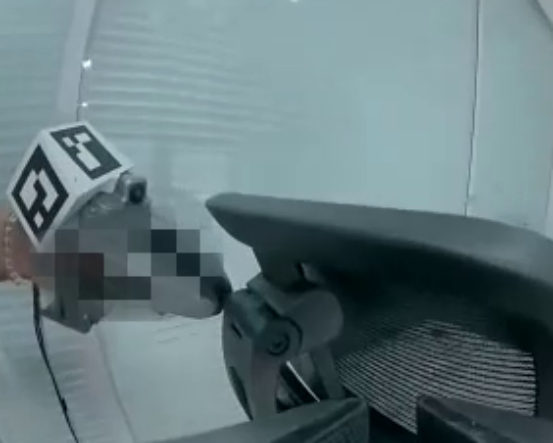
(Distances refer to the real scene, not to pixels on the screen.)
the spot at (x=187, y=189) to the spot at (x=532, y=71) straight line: 66.1in
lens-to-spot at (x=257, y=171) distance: 23.8in
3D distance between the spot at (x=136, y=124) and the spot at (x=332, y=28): 17.7in
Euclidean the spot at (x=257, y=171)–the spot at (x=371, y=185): 11.6in
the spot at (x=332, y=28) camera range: 24.4in
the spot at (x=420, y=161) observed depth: 31.0in
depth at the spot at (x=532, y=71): 42.1in
